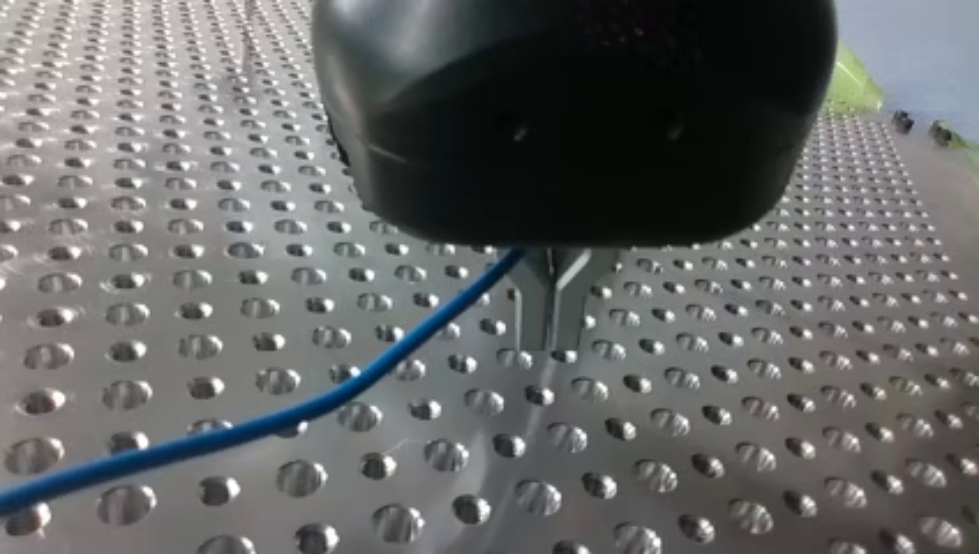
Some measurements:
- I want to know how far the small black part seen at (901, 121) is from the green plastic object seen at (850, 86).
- About 8.1 cm.
